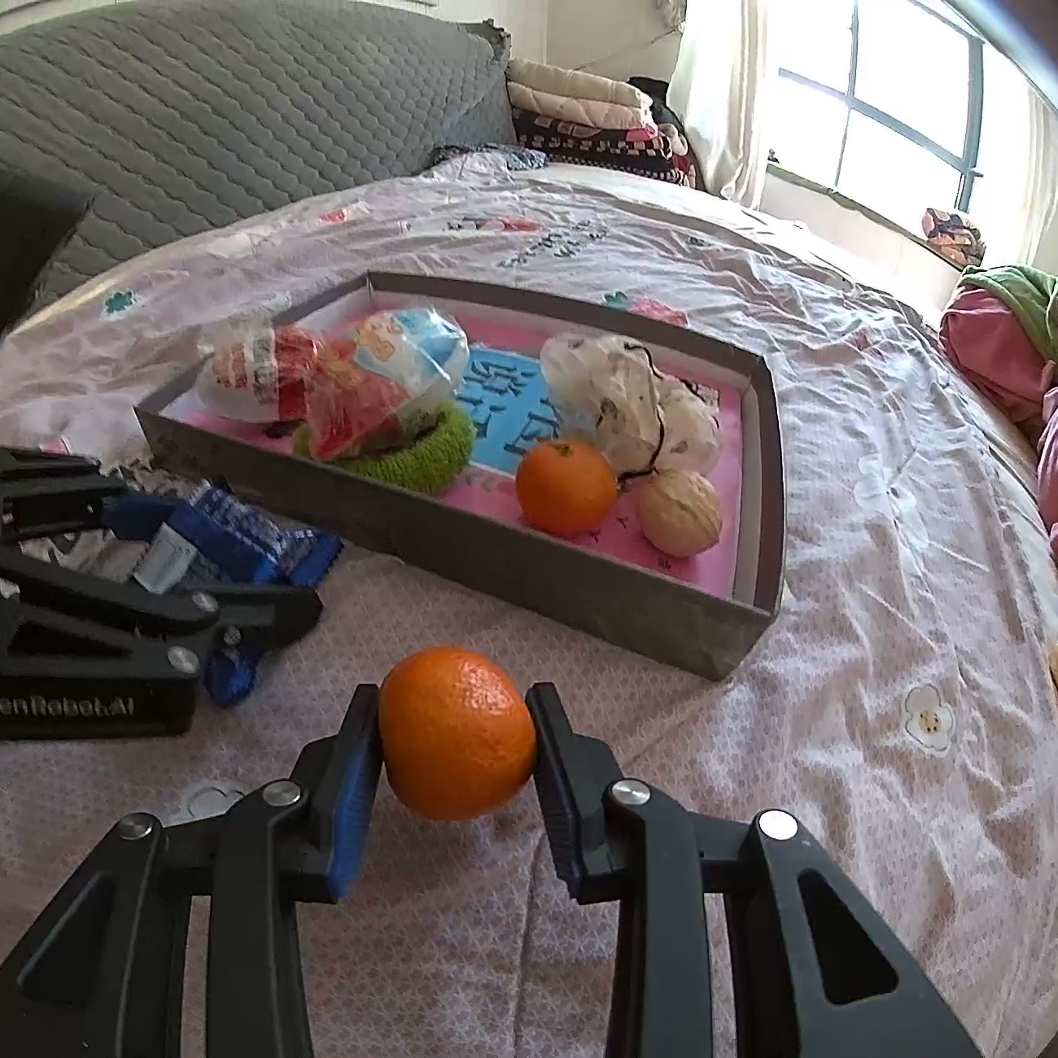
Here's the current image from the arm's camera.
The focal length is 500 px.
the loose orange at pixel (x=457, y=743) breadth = 32 millimeters
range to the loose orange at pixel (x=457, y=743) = 93 millimeters
